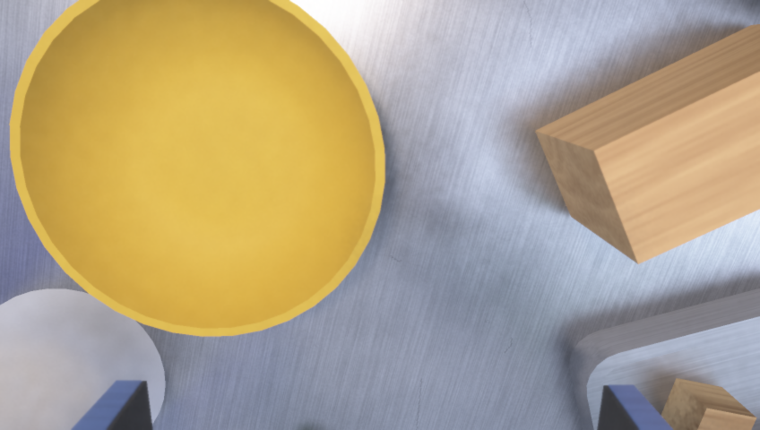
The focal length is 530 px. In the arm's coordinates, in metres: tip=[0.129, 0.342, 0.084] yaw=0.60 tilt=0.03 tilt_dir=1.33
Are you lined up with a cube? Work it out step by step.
Cube: pixel (704, 408)
Going straight down, the gripper lands at: (372, 263)
Offset right in the image: about 0.123 m
Offset up in the image: about -0.048 m
Image right, in the arm's axes = (cos(yaw), sin(yaw)) = (cos(0.60), sin(0.60)) = (0.825, 0.565)
Image up, in the arm's axes = (-sin(yaw), cos(yaw)) = (-0.565, 0.825)
Move = offset right * image right + offset up * image up = 0.123 * (0.825, 0.565) + (-0.048) * (-0.565, 0.825) = (0.129, 0.030) m
Target = tip + move = (0.129, 0.342) + (0.129, 0.030) = (0.258, 0.372) m
Distance to move = sqrt(0.129^2 + 0.030^2) = 0.132 m
Lined up (within 0.02 m)? 0.132 >= 0.02, so no
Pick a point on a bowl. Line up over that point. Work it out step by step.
Bowl: pixel (197, 159)
Going straight down, the gripper lands at: (372, 263)
Offset right in the image: about -0.062 m
Offset up in the image: about 0.040 m
Image right, in the arm's axes = (cos(yaw), sin(yaw)) = (cos(0.60), sin(0.60)) = (0.825, 0.565)
Image up, in the arm's axes = (-sin(yaw), cos(yaw)) = (-0.565, 0.825)
Move = offset right * image right + offset up * image up = -0.062 * (0.825, 0.565) + 0.040 * (-0.565, 0.825) = (-0.074, -0.002) m
Target = tip + move = (0.129, 0.342) + (-0.074, -0.002) = (0.055, 0.340) m
Distance to move = sqrt((-0.074)^2 + (-0.002)^2) = 0.074 m
Lined up before the move (within 0.02 m)? 0.074 >= 0.02, so no
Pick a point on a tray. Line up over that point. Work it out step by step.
Tray: pixel (668, 336)
Going straight down, the gripper lands at: (372, 263)
Offset right in the image: about 0.110 m
Offset up in the image: about -0.022 m
Image right, in the arm's axes = (cos(yaw), sin(yaw)) = (cos(0.60), sin(0.60)) = (0.825, 0.565)
Image up, in the arm's axes = (-sin(yaw), cos(yaw)) = (-0.565, 0.825)
Move = offset right * image right + offset up * image up = 0.110 * (0.825, 0.565) + (-0.022) * (-0.565, 0.825) = (0.103, 0.044) m
Target = tip + move = (0.129, 0.342) + (0.103, 0.044) = (0.232, 0.386) m
Distance to move = sqrt(0.103^2 + 0.044^2) = 0.112 m
Lined up before the move (within 0.02 m)? 0.112 >= 0.02, so no
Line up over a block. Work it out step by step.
Block: pixel (665, 150)
Going straight down, the gripper lands at: (372, 263)
Offset right in the image: about 0.078 m
Offset up in the image: about 0.052 m
Image right, in the arm's axes = (cos(yaw), sin(yaw)) = (cos(0.60), sin(0.60)) = (0.825, 0.565)
Image up, in the arm's axes = (-sin(yaw), cos(yaw)) = (-0.565, 0.825)
Move = offset right * image right + offset up * image up = 0.078 * (0.825, 0.565) + 0.052 * (-0.565, 0.825) = (0.035, 0.087) m
Target = tip + move = (0.129, 0.342) + (0.035, 0.087) = (0.164, 0.429) m
Distance to move = sqrt(0.035^2 + 0.087^2) = 0.094 m
Lined up before the move (within 0.02 m)? 0.094 >= 0.02, so no
